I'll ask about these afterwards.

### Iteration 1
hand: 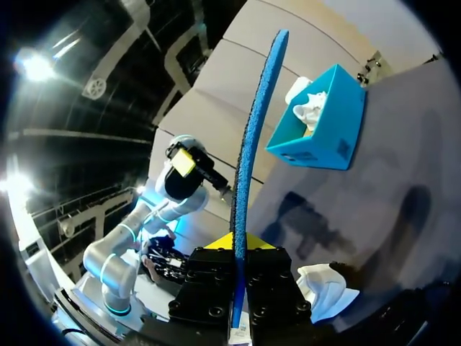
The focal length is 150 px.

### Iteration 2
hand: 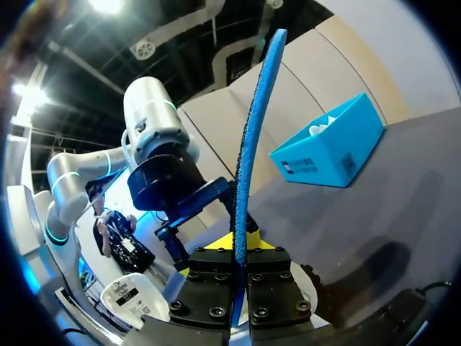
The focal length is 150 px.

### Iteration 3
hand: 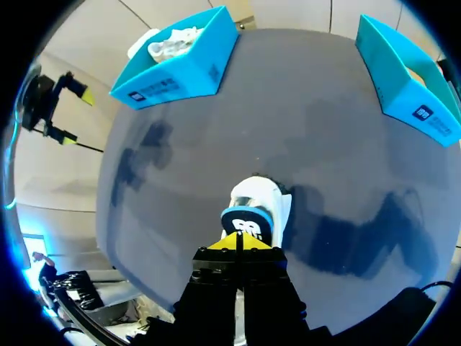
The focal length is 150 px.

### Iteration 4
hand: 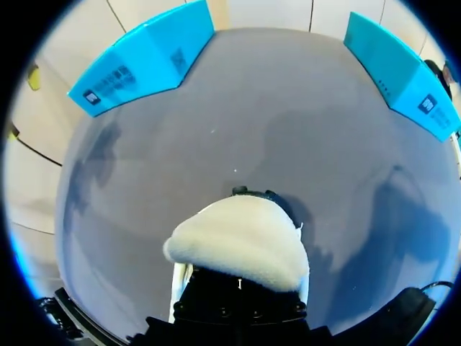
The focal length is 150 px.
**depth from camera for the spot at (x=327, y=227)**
133mm

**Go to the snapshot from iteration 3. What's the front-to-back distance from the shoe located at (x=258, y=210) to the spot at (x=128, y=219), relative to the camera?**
235mm

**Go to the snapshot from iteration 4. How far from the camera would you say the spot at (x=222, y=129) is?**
181mm

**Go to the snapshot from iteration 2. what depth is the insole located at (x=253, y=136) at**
76mm

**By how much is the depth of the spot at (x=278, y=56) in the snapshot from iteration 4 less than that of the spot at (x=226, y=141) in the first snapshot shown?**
1432mm

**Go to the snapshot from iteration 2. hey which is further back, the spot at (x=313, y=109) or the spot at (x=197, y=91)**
the spot at (x=197, y=91)

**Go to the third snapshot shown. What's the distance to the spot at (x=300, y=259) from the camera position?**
230mm

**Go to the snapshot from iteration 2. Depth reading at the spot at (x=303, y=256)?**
217mm

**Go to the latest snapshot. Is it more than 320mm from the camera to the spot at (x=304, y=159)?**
no

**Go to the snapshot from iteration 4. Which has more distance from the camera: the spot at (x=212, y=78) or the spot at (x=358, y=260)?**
the spot at (x=212, y=78)

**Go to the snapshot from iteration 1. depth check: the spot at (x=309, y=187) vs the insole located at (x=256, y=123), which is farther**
the spot at (x=309, y=187)

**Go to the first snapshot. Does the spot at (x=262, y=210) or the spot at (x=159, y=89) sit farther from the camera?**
the spot at (x=159, y=89)

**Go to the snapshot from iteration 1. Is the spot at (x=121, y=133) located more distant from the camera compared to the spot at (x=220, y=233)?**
yes

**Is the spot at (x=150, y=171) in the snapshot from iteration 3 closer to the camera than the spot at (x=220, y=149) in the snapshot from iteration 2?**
yes

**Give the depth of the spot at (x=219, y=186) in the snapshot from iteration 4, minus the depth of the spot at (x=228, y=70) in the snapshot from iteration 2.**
-4104mm

